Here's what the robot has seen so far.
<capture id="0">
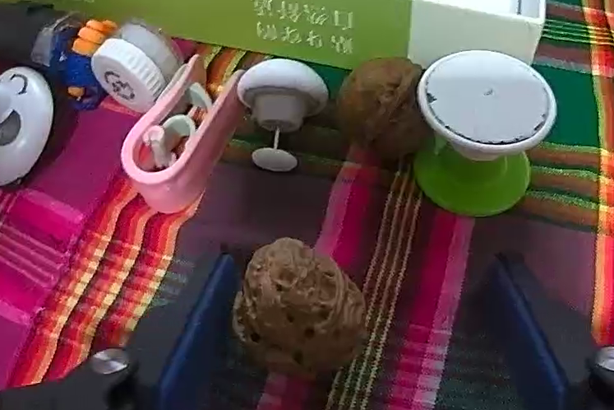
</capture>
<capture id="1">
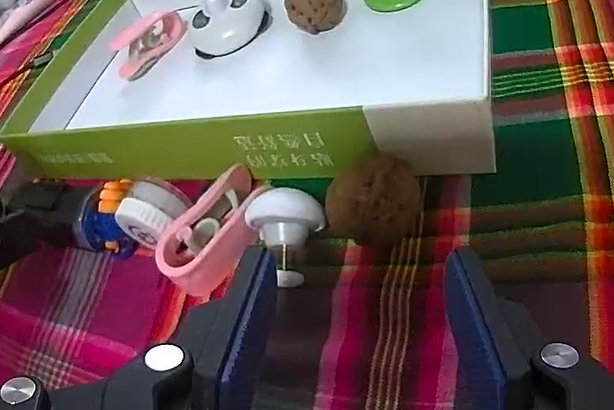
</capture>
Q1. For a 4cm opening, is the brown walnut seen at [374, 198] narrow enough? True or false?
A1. true

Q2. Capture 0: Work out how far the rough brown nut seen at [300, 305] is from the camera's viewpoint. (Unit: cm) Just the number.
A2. 9.3

